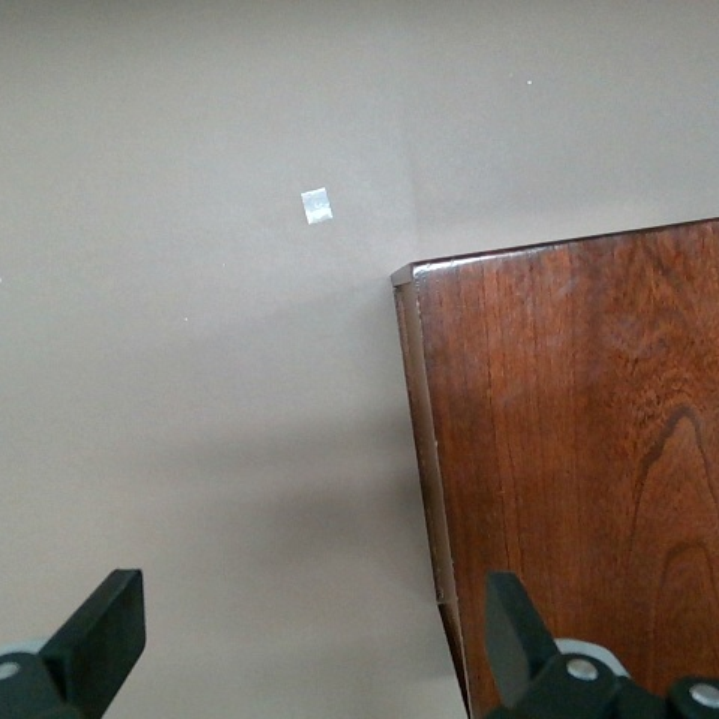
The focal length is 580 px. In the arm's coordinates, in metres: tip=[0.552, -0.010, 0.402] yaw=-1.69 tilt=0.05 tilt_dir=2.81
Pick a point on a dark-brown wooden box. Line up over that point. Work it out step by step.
Dark-brown wooden box: pixel (619, 390)
Where the gripper would land: (346, 372)
Error right in the picture ≈ 0.174 m
Error up in the picture ≈ 0.017 m, ignoring height (the point only appears below the landing spot because of the viewpoint)
Picture right, in the arm's axes = (cos(yaw), sin(yaw)) = (cos(-1.69), sin(-1.69)) = (-0.119, -0.993)
Picture up, in the arm's axes = (-sin(yaw), cos(yaw)) = (0.993, -0.119)
Move = error right · picture right + error up · picture up = 0.174 · (-0.119, -0.993) + 0.017 · (0.993, -0.119) = (-0.004, -0.175) m
New position = tip + move = (0.552, -0.010) + (-0.004, -0.175) = (0.548, -0.185) m
Distance to move = √((-0.004)² + (-0.175)²) = 0.175 m
Lined up before the move (within 0.02 m)? 0.175 ≥ 0.02, so no
